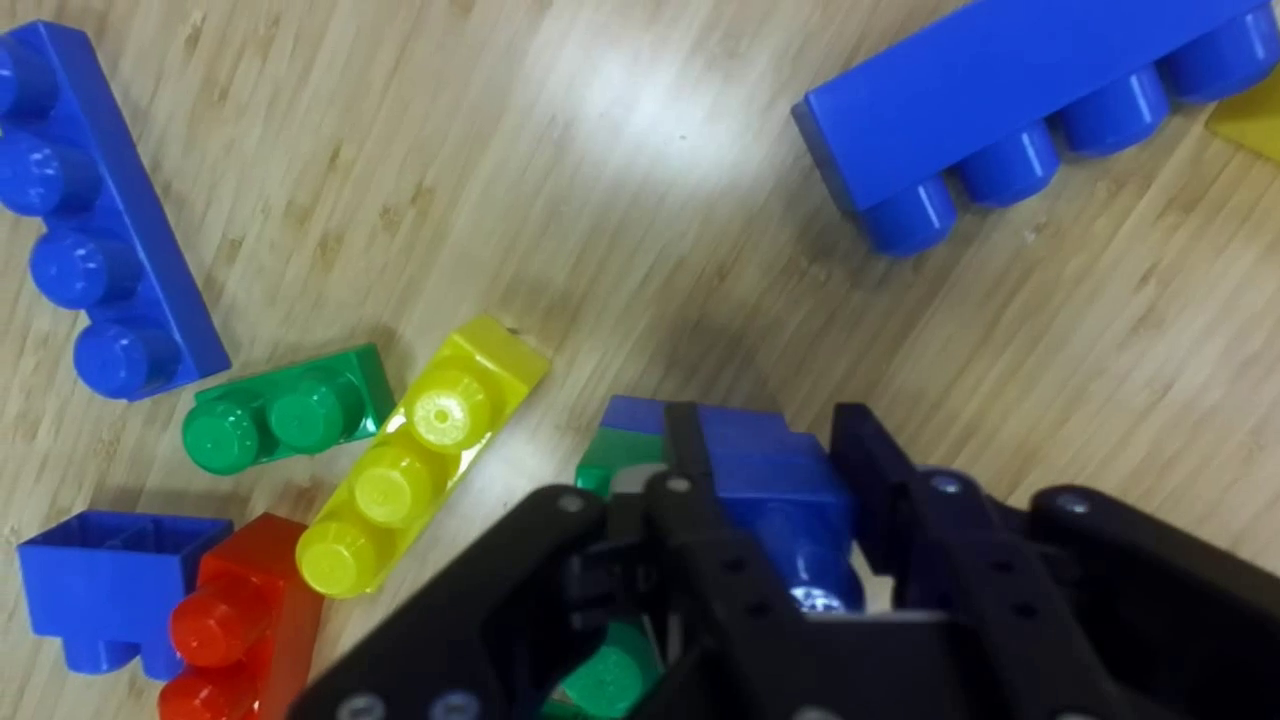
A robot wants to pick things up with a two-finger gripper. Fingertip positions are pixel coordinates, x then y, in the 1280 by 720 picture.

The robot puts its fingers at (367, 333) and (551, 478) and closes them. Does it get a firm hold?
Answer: Yes

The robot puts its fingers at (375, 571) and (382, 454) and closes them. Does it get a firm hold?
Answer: No

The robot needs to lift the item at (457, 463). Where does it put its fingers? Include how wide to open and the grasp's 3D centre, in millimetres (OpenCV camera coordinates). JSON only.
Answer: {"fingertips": [[363, 403], [490, 497]], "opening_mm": 52, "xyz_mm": [-71, 29, 244]}

